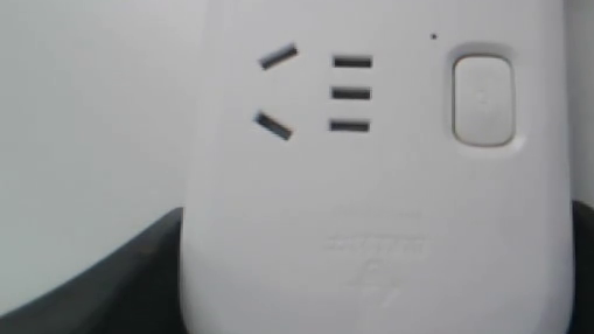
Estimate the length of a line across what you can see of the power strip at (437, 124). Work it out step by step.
Physical size ≈ 6.4 cm
Edge pixels: (214, 124), (567, 124)
Size in pixels = 567 - 214 = 353 px
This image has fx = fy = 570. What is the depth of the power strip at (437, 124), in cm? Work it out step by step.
Distance from the camera = focal length · physical size / size in pixels = 570 · 6.4 / 353 = 10.3 cm
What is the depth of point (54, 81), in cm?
14.3
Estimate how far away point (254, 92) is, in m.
0.10
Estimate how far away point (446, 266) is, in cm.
9.6
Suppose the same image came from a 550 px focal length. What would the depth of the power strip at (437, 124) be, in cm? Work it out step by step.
Distance from the camera = focal length · physical size / size in pixels = 550 · 6.4 / 353 = 10.0 cm
